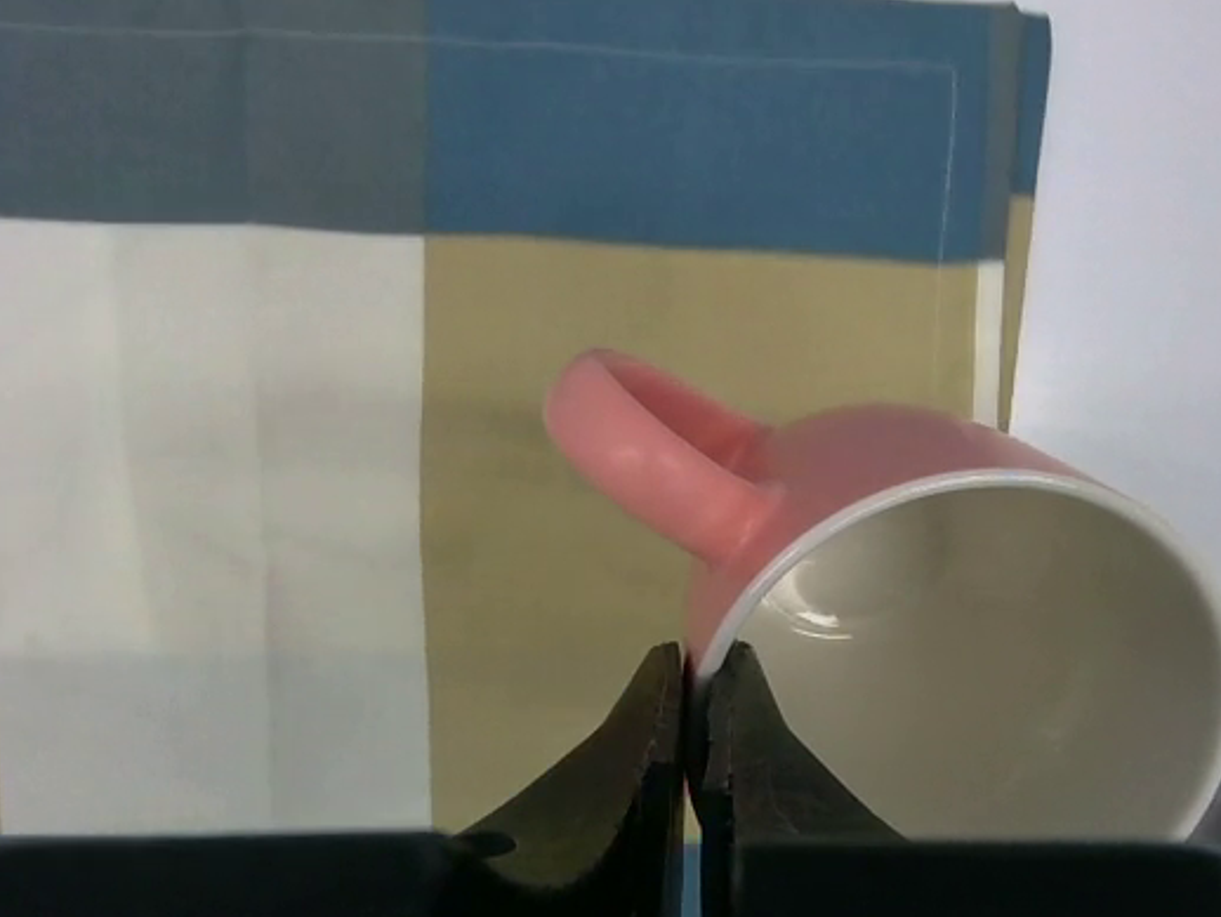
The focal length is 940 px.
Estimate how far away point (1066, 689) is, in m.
0.177
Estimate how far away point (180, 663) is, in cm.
29.6
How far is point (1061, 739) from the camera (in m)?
0.175
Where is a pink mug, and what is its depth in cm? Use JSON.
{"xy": [984, 632], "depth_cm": 19.6}
